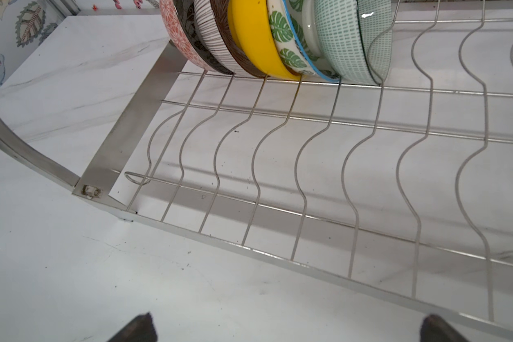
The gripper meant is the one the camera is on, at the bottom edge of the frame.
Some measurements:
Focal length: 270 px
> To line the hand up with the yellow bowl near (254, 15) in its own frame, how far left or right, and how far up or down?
26 mm to the left / 98 mm up.
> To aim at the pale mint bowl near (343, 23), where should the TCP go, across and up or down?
38 mm to the right / 92 mm up.
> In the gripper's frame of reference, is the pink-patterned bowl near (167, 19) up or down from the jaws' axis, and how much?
96 mm up.
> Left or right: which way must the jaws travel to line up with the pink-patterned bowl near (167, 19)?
Left.
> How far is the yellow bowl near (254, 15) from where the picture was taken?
213 mm.
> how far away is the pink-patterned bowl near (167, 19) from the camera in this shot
243 mm.
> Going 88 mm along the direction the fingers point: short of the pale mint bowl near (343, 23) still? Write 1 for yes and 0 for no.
1
